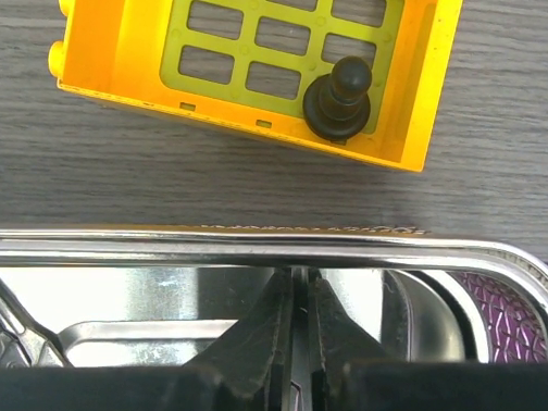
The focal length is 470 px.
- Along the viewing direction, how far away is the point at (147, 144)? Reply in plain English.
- The range from the camera to the point at (147, 144) is 0.157 meters.
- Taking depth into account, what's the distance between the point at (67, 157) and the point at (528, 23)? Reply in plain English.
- The Euclidean distance from the point at (67, 157) to the point at (528, 23) measures 0.157 meters.
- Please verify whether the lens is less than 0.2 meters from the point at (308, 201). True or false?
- True
